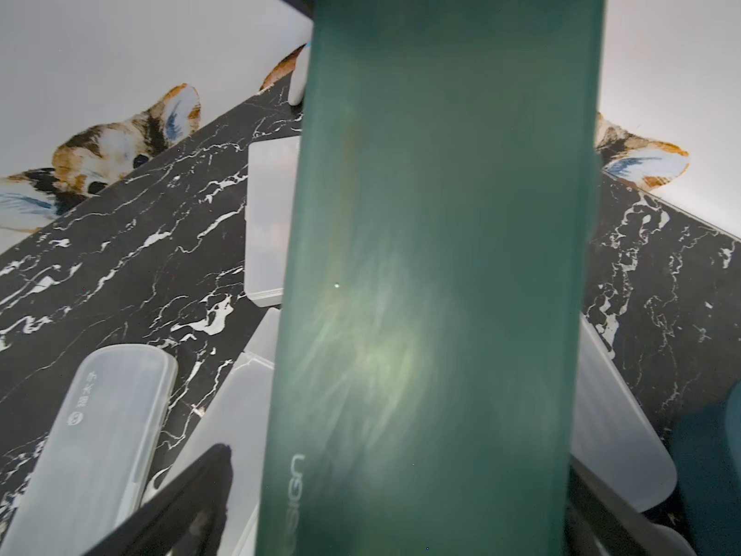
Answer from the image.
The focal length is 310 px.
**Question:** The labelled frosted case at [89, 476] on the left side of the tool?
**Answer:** yes

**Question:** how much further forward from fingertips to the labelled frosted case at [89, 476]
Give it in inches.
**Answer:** about 3.0 inches

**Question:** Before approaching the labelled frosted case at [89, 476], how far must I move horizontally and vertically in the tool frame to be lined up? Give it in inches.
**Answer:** left 8.3 inches and down 5.0 inches

